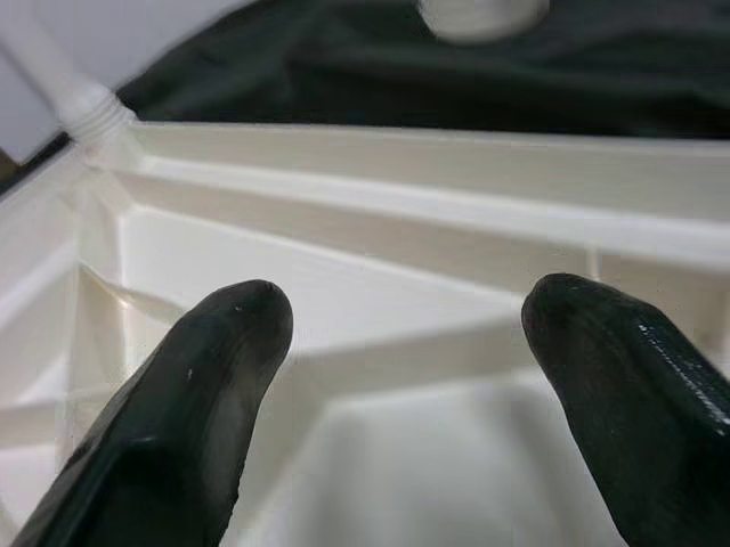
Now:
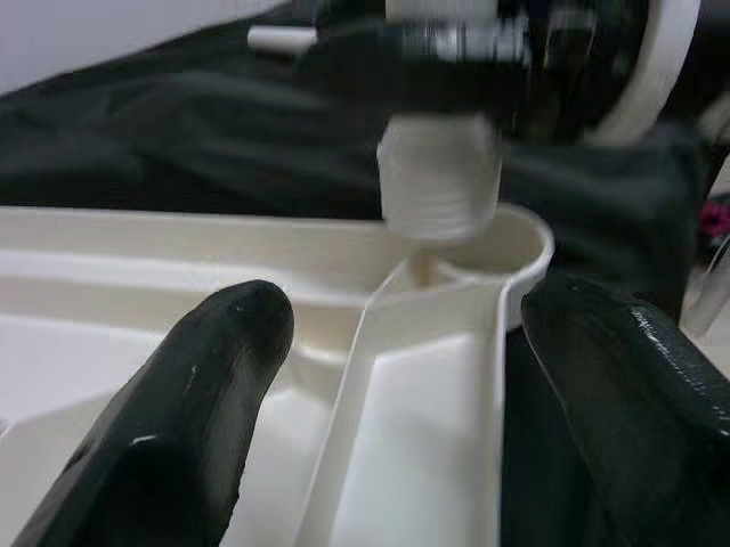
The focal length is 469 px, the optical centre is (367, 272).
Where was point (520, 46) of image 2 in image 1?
out of view
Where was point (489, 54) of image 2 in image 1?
out of view
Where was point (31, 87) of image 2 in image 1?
[202, 27]
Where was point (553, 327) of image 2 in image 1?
on the gripper
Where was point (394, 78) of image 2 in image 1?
out of view
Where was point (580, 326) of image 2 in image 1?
on the gripper
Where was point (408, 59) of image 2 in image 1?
out of view
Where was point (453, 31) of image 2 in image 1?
out of view
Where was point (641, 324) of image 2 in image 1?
on the gripper
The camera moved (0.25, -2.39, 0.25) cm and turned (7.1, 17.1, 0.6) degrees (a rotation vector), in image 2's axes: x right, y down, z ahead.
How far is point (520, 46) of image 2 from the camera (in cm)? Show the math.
Same point in image 1: out of view, so can't triangulate
Estimated depth ≈ 12.1 cm
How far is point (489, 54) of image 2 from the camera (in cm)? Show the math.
Same point in image 1: out of view, so can't triangulate
Estimated depth ≈ 12.0 cm
